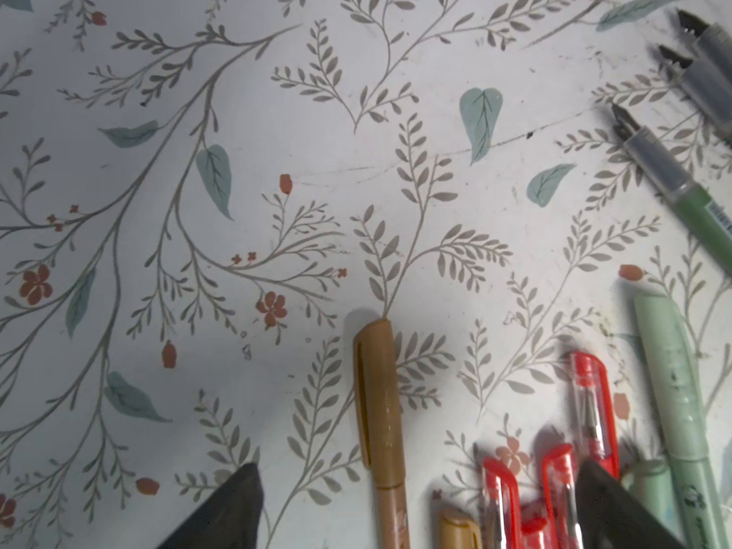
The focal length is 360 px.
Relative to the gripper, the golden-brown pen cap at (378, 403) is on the left.
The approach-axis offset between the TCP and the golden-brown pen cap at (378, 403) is 3.9 cm.
